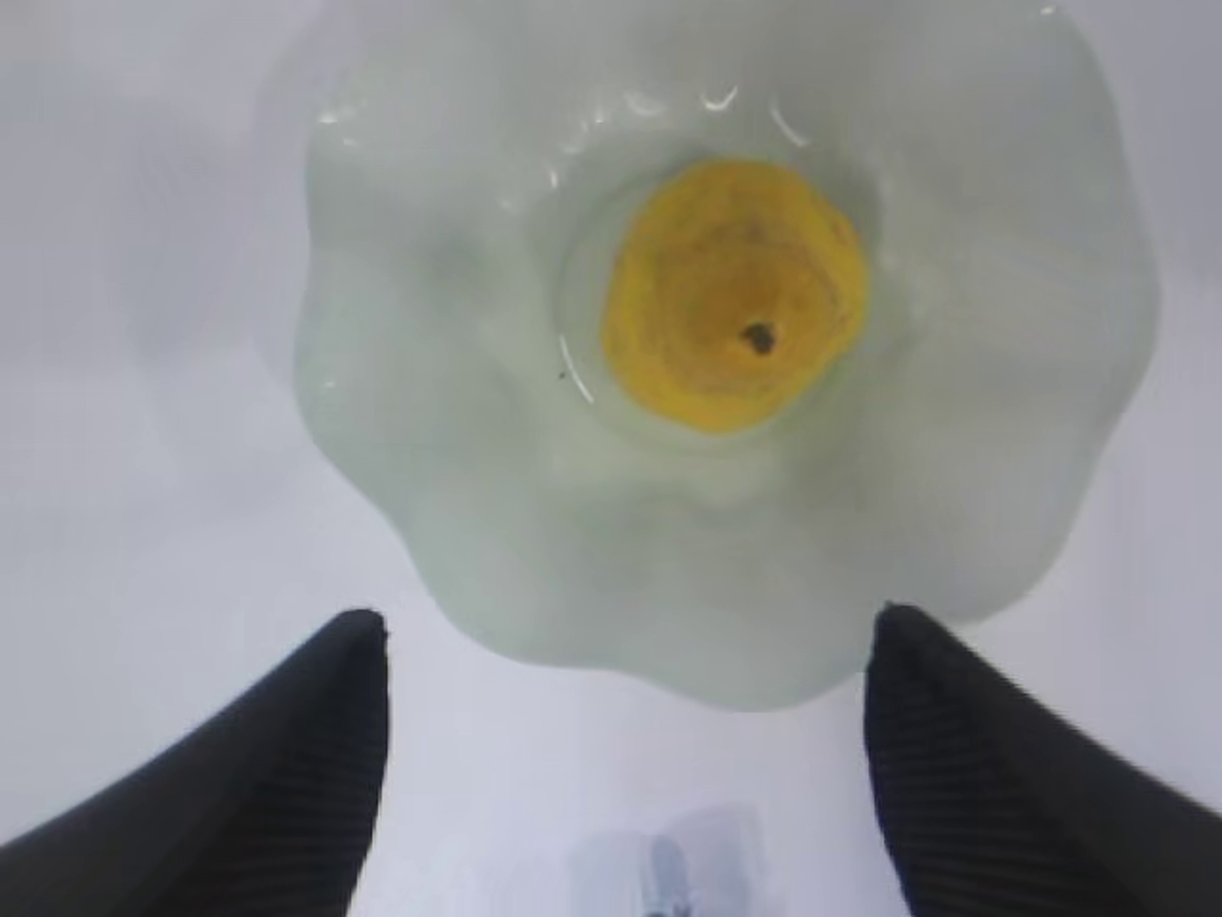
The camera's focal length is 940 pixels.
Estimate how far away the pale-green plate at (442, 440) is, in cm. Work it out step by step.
Physical span ≈ 26.3 cm
Edge pixels: (296, 355), (1148, 355)
Span in the image = 1148 - 296 = 852 px
Depth = focal length · physical span / span in the image = 940 · 26.3 / 852 = 29.0 cm
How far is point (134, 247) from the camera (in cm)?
29.2
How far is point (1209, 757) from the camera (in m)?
0.30
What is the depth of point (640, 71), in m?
0.28
